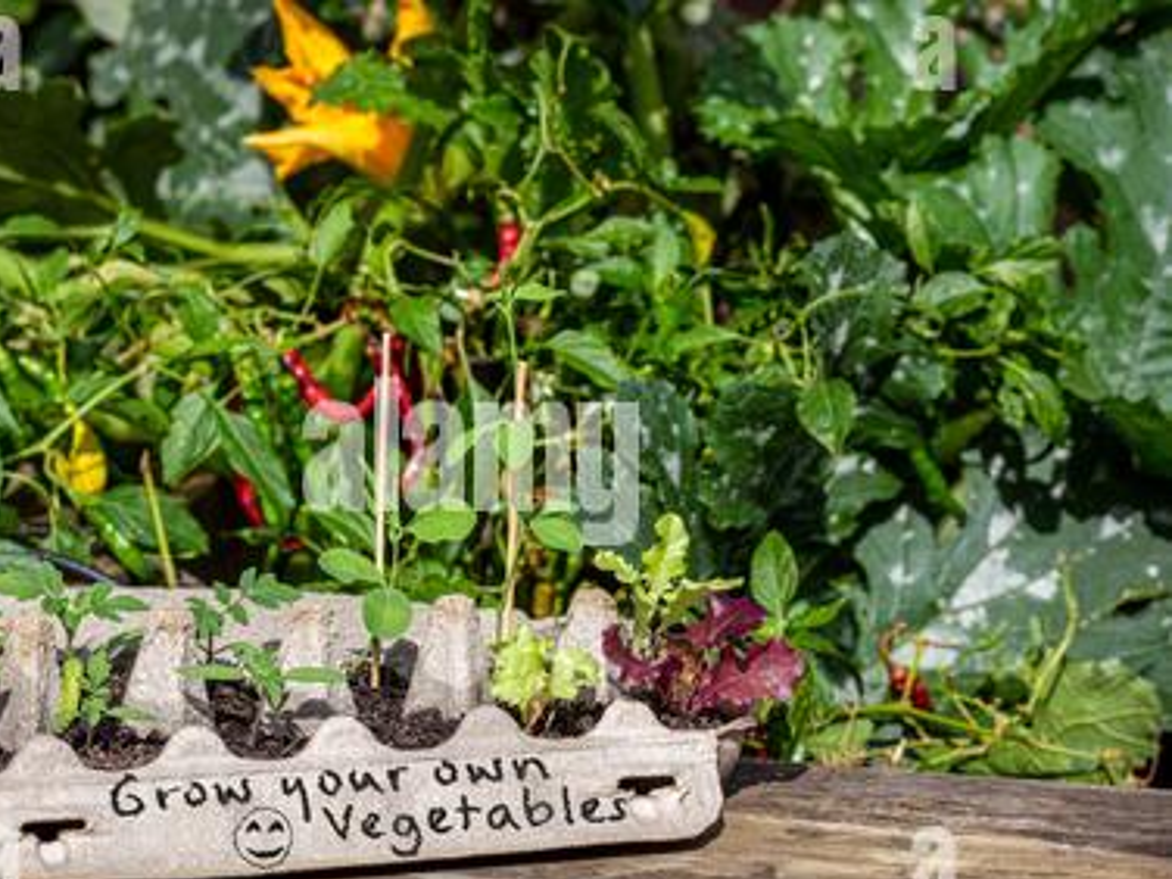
Of the egg carton at x=294, y=790 and the spot at pixel x=914, y=325, the one in front from the camera's view is the egg carton at x=294, y=790.
The direct distance between the egg carton at x=294, y=790 and the lettuce seedling at x=702, y=631 works out to 15.9 centimetres.
The distance between the lens and the lettuce seedling at x=702, y=631 is 108.0 centimetres.
Between the spot at pixel x=104, y=843 and the spot at pixel x=949, y=593, the lens is nearest to the spot at pixel x=104, y=843.
Relative to the camera, the spot at pixel x=437, y=254 sits at a depth of 147.0 centimetres.
The direct distance between the spot at pixel x=949, y=593 and the spot at pixel x=914, y=325 works out to 13.5 centimetres.
